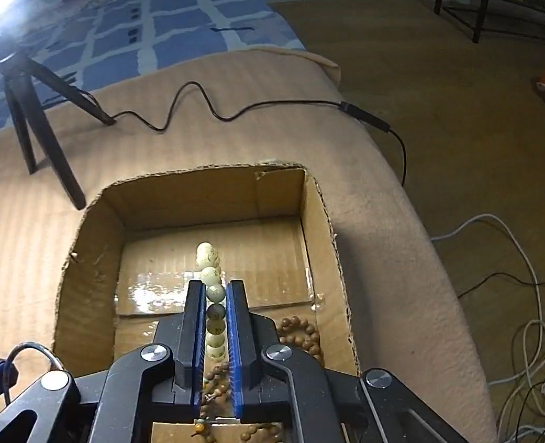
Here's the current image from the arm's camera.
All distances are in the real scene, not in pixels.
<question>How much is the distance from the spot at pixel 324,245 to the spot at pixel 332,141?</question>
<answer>Roughly 15.9 centimetres.</answer>
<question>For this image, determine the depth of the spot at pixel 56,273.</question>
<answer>Roughly 24.5 centimetres.</answer>
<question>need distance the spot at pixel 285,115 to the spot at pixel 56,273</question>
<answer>Roughly 28.7 centimetres.</answer>
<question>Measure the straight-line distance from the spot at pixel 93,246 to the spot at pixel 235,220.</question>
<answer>Roughly 11.4 centimetres.</answer>
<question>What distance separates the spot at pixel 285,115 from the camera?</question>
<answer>Roughly 34.5 centimetres.</answer>
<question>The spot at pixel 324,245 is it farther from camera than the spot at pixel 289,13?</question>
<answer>No.</answer>
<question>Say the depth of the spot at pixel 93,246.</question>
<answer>Roughly 20.9 centimetres.</answer>
